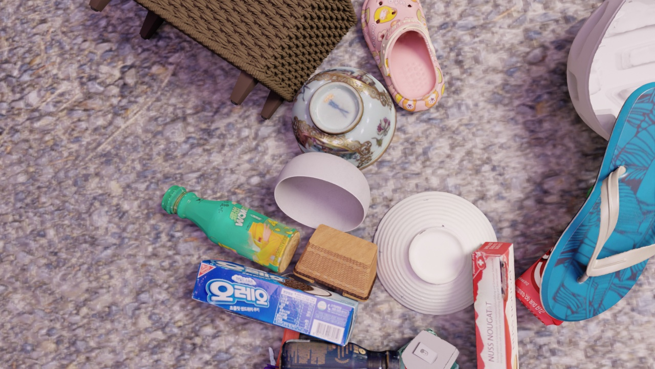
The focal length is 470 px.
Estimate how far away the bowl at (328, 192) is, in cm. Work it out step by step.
Edge pixels: (274, 192), (370, 192)
Physical size: about 13.4 cm
Size in pixels = 370 - 274 = 96 px
Depth = focal length * physical size / size in pixels = 470 * 13.4 / 96 = 65.6 cm
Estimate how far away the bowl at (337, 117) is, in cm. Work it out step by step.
Edge pixels: (291, 117), (396, 117)
Physical size: about 14.9 cm
Size in pixels = 396 - 291 = 105 px
Depth = focal length * physical size / size in pixels = 470 * 14.9 / 105 = 66.7 cm
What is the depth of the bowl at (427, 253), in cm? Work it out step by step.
Edge pixels: (372, 241), (496, 241)
Physical size: about 17.0 cm
Size in pixels = 496 - 372 = 124 px
Depth = focal length * physical size / size in pixels = 470 * 17.0 / 124 = 64.4 cm
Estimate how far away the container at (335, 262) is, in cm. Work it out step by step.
Edge pixels: (303, 251), (375, 278)
Physical size: about 10.9 cm
Size in pixels = sqrt((375 - 303)^2 + (278 - 251)^2) = 77 px
Depth = focal length * physical size / size in pixels = 470 * 10.9 / 77 = 66.5 cm
